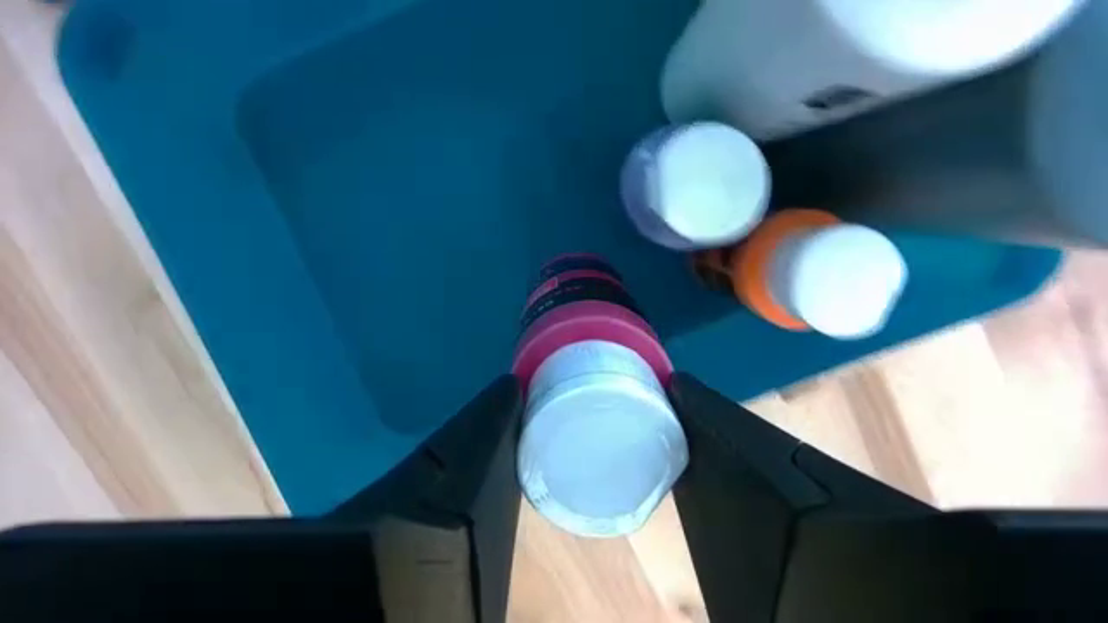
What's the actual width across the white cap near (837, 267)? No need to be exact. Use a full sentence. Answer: A gripper closing on the white cap near (837, 267) needs an opening of about 3 centimetres.
